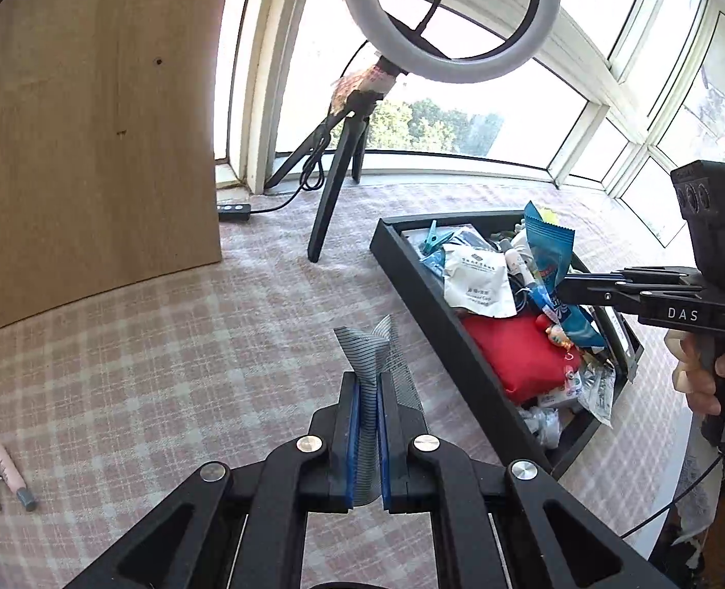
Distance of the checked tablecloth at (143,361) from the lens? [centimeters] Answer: 21.9 cm
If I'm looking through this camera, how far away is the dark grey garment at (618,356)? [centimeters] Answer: Not in view
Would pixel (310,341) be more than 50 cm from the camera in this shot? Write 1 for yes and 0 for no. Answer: 0
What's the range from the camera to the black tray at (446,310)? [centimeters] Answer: 28.4 cm
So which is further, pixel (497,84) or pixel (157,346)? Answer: Pixel (497,84)
